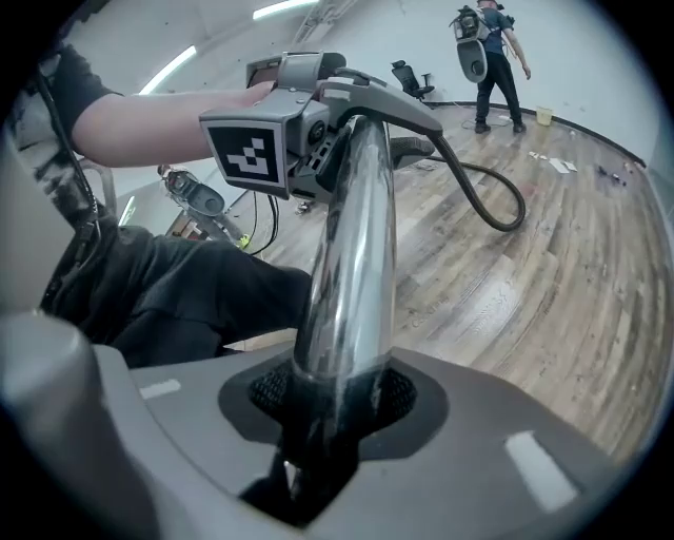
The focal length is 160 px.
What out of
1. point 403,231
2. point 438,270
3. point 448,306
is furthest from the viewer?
point 403,231

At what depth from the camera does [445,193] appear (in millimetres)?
959

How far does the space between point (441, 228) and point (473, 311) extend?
509 mm

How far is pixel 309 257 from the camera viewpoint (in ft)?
3.947

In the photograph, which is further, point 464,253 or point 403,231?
point 403,231

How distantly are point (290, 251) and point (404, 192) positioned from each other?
1074 millimetres

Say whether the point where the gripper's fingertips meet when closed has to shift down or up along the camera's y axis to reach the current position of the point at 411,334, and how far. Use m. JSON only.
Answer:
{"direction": "down", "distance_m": 0.236}

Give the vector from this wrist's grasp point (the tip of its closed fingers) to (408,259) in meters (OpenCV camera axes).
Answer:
(0.395, -0.097, 0.721)

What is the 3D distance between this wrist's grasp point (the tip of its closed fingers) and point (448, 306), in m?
0.720

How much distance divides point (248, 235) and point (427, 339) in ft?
7.715

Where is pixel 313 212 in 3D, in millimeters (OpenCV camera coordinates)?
(-235, -564, 1573)

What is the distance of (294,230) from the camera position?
1540mm

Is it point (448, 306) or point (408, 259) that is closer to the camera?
point (448, 306)

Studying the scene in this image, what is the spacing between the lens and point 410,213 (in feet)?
3.287

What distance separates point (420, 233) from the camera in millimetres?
881

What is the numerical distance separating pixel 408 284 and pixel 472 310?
31.8 cm

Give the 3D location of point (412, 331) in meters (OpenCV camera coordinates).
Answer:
(0.329, 0.277, 0.633)

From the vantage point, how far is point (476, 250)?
66.7cm

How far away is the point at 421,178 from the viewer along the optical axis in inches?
45.58

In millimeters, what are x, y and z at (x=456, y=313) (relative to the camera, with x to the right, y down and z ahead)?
(513, 196, 579)

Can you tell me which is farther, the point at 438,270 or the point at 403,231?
the point at 403,231

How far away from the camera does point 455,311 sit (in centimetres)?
58.5

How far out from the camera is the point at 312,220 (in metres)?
1.483

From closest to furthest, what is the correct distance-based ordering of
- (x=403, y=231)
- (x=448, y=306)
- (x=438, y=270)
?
(x=448, y=306), (x=438, y=270), (x=403, y=231)

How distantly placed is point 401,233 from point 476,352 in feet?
2.423

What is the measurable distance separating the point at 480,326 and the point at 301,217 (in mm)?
1654
